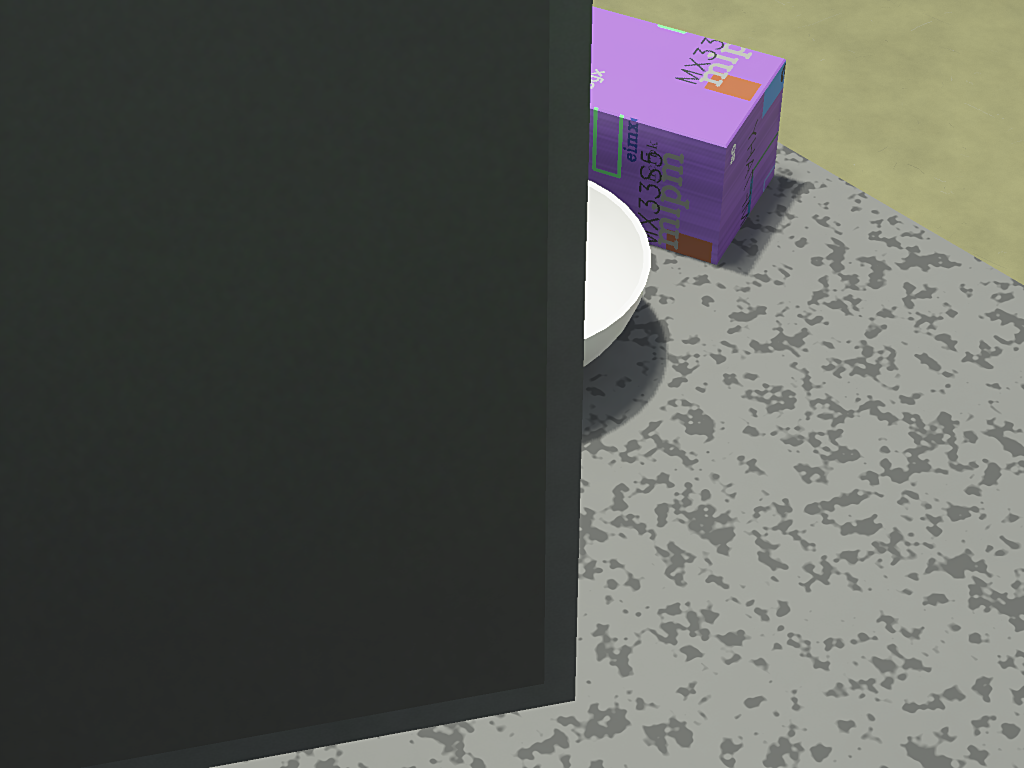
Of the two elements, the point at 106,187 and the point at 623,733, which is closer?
the point at 106,187

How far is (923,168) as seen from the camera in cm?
206.1

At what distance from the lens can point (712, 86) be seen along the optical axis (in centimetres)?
91.6

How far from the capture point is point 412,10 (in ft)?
1.324

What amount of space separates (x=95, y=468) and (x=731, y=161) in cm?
48.4

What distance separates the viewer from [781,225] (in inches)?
37.50

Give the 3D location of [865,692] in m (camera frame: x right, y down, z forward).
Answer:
(0.131, 0.114, 0.761)

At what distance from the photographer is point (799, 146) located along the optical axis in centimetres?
208.8

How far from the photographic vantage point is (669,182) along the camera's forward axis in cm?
91.3

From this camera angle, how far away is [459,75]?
41.7cm

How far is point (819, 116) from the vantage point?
212.3cm

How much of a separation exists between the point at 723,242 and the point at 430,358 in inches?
18.84

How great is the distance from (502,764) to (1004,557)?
0.718ft

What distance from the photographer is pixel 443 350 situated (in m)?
0.469

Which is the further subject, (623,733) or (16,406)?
(623,733)

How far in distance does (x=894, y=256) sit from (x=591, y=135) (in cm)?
15.0

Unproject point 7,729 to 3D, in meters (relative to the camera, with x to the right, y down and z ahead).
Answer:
(-0.129, 0.088, 0.528)

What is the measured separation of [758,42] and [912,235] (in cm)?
130.8

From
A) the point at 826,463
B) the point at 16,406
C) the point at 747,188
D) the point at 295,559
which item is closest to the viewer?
the point at 16,406

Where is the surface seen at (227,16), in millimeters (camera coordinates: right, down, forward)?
(-55, -71, 395)

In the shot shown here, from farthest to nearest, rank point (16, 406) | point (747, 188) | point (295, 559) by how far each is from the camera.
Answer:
point (747, 188) → point (295, 559) → point (16, 406)

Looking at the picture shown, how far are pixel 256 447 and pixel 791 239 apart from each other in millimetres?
511

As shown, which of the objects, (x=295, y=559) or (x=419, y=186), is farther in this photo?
(x=295, y=559)
